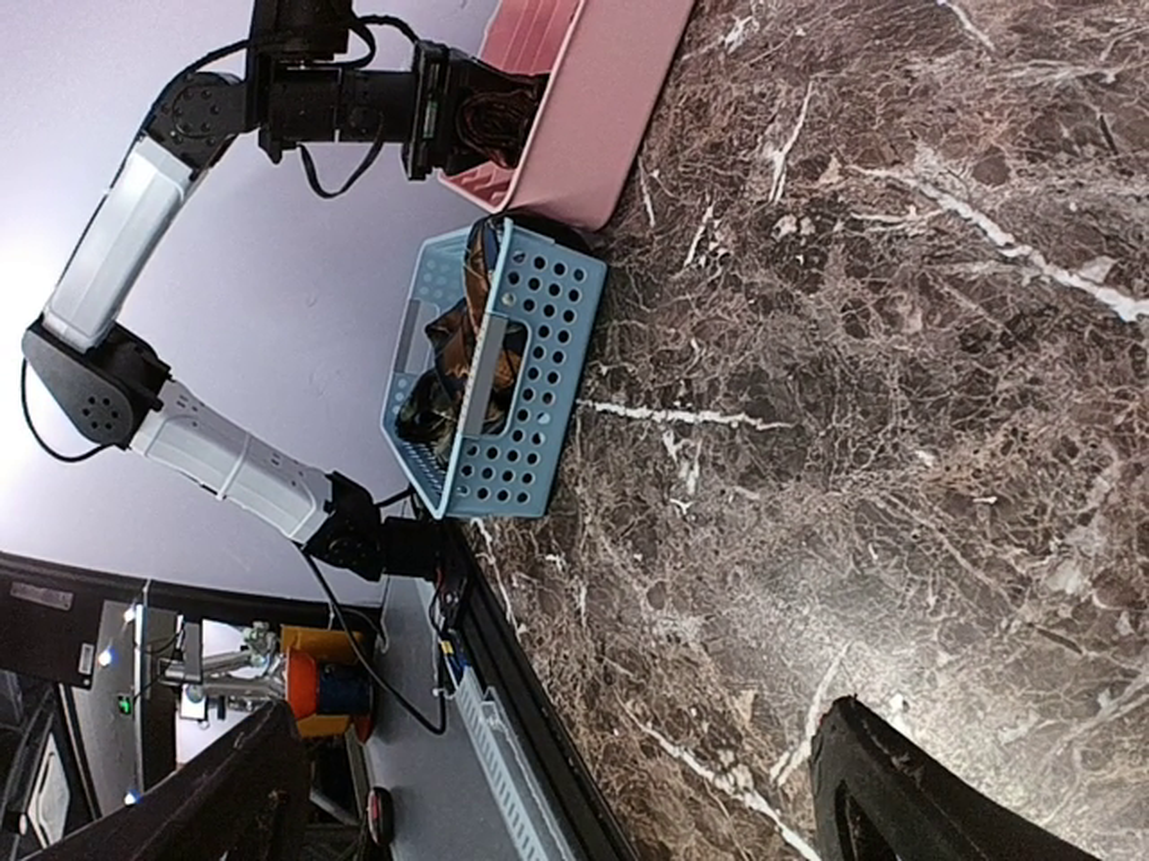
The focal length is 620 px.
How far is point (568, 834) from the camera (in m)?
0.344
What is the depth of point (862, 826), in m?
0.076
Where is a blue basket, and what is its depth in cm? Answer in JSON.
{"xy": [548, 286], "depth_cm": 40.3}
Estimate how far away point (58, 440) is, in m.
0.639
